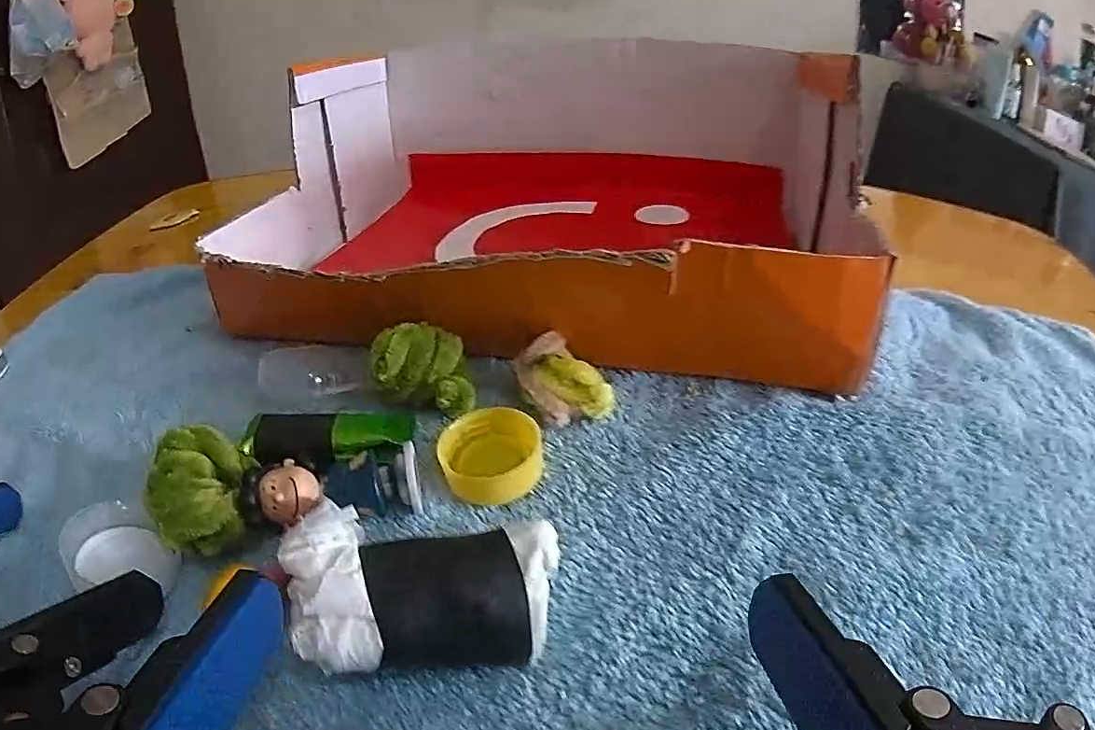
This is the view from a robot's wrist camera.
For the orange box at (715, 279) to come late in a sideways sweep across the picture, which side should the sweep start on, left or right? left
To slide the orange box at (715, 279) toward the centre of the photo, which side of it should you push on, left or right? right
